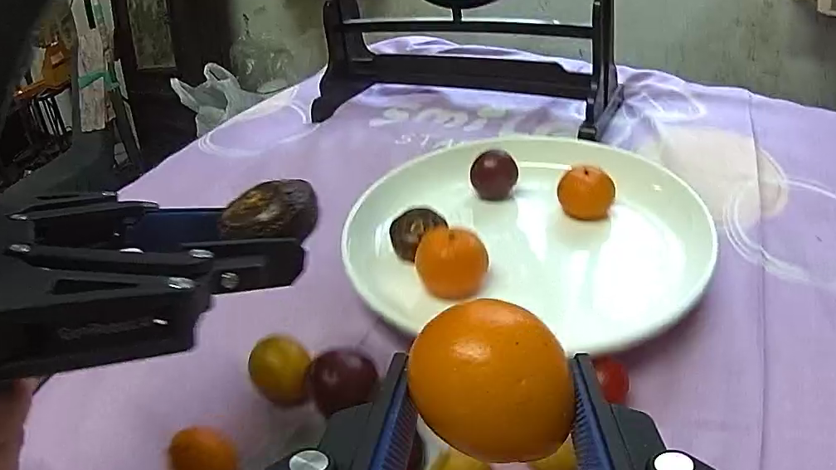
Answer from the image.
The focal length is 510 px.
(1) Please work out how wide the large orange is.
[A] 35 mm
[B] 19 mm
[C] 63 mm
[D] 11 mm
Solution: [A]
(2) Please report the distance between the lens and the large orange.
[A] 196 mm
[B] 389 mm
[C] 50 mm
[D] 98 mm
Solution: [D]
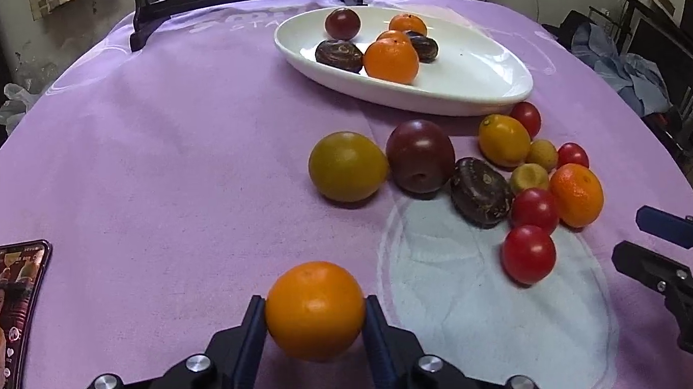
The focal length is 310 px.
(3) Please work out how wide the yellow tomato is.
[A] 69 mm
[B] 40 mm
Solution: [B]
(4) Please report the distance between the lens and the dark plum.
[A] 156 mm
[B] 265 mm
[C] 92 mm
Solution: [A]
